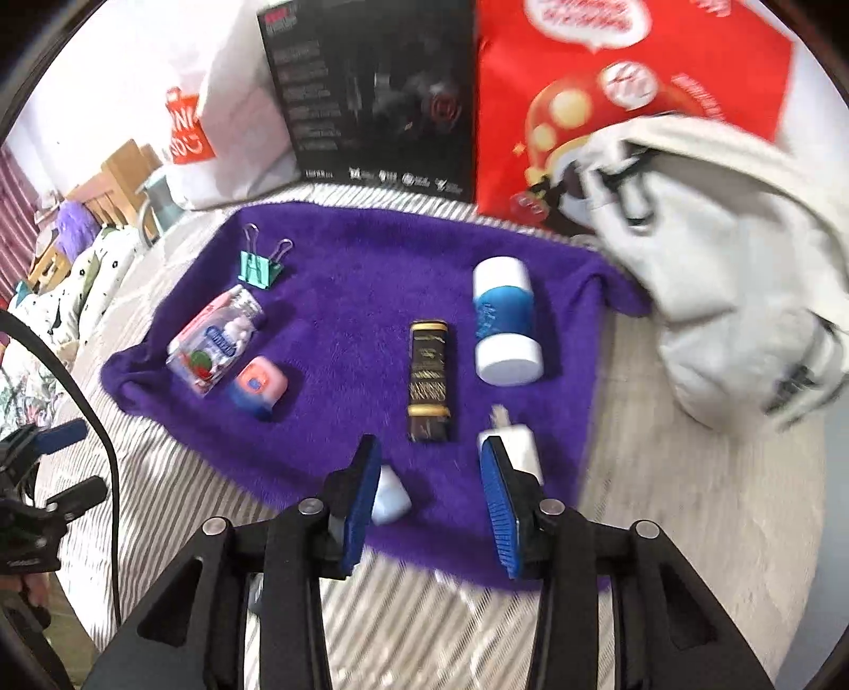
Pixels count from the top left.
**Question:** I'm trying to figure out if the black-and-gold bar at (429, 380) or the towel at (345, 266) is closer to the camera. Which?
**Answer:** the black-and-gold bar

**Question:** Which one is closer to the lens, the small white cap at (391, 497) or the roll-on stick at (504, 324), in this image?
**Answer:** the small white cap

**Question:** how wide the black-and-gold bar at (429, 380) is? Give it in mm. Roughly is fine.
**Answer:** roughly 22 millimetres

